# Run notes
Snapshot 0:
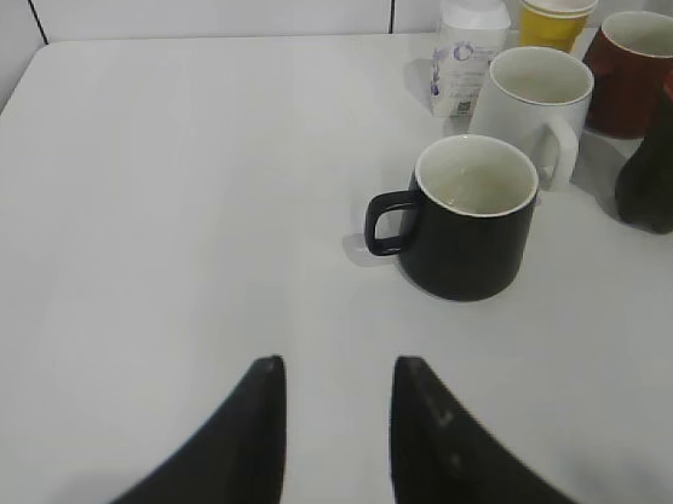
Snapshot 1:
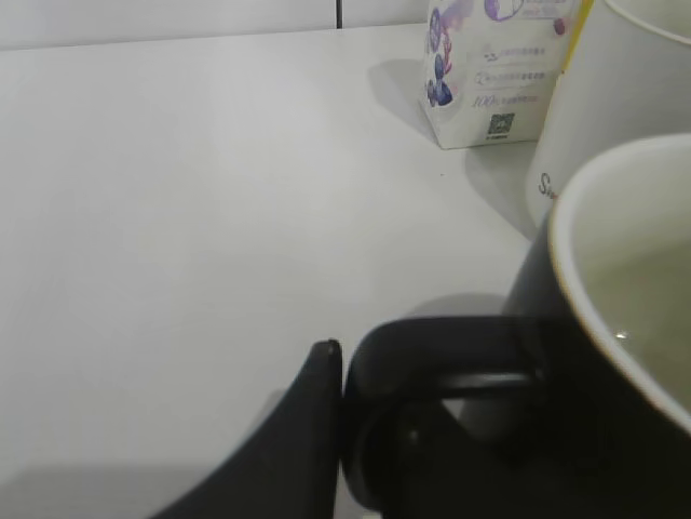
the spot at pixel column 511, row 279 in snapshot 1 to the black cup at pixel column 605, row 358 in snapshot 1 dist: 13.0 centimeters
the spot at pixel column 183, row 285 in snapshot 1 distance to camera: 19.4 centimeters
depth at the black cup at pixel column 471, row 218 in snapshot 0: 37.2 centimeters
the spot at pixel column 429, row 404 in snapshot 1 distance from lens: 8.7 centimeters
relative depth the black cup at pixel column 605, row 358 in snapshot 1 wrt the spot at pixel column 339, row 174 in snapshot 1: -17.5 centimeters
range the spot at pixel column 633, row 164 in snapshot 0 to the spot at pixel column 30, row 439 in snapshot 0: 45.7 centimeters
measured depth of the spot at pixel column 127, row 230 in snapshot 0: 47.1 centimeters
